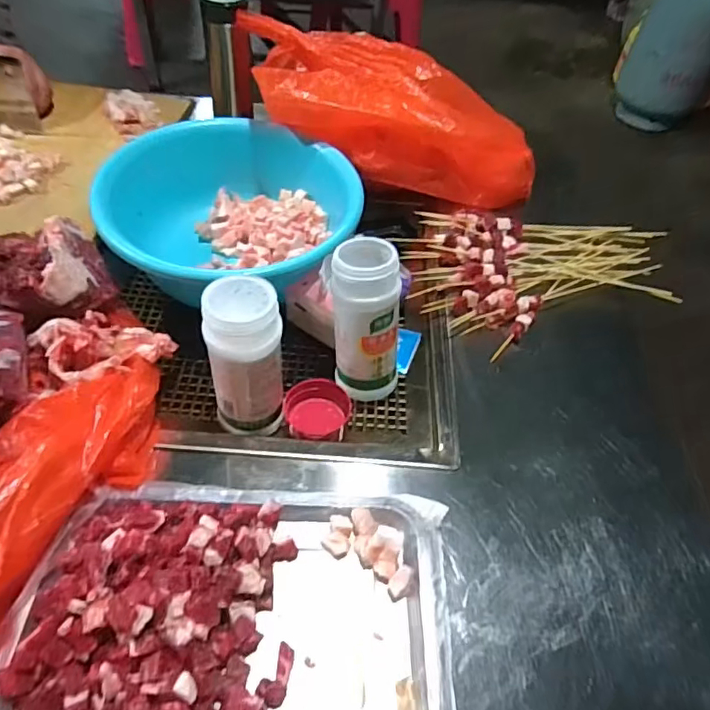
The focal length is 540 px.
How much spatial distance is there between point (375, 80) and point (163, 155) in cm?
28.0

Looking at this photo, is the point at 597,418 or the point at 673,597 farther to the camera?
the point at 597,418

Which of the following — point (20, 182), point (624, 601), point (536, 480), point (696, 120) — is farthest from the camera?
point (696, 120)

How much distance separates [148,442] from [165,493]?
0.060m

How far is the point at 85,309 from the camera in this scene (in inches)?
20.36

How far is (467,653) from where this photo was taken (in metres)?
0.402

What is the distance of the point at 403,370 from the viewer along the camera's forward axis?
58.9 cm

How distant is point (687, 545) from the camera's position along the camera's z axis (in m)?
0.464

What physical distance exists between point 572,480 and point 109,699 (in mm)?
405

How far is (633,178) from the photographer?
2.249m

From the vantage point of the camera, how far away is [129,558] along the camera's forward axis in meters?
0.385

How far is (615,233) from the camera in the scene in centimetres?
70.6

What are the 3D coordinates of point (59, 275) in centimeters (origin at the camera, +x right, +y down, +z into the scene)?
(-27.3, -7.3, 49.8)

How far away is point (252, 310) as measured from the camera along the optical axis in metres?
0.424

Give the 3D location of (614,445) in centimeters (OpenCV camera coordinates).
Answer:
(25.5, 8.9, 52.8)

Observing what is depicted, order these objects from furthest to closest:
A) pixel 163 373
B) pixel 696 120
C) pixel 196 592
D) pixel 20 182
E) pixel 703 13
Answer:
pixel 696 120
pixel 703 13
pixel 20 182
pixel 163 373
pixel 196 592

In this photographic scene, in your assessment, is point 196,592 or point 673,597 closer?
point 196,592

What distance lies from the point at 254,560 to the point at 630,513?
331mm

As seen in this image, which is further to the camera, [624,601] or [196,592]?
[624,601]

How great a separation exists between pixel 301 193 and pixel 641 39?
173.5 cm

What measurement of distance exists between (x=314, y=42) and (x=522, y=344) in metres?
0.466

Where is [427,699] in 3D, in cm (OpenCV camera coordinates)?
(5.0, 23.7, 37.1)

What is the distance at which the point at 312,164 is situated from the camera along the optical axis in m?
0.697
